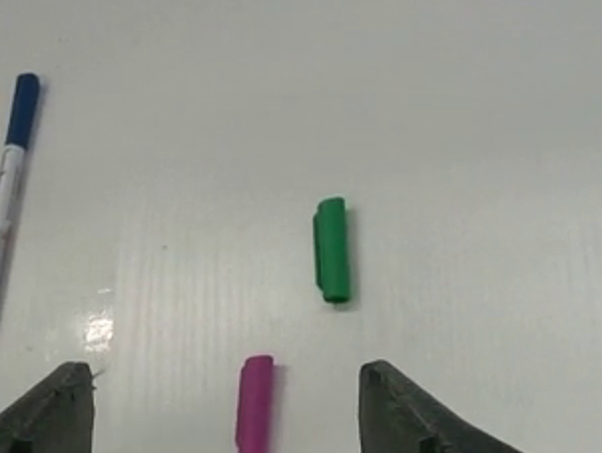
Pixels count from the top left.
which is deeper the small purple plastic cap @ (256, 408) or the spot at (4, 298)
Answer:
The spot at (4, 298).
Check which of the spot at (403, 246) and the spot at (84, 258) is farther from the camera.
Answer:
The spot at (84, 258).
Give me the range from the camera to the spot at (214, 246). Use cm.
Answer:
Around 34.0 centimeters.
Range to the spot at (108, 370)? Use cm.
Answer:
Around 33.3 centimeters.
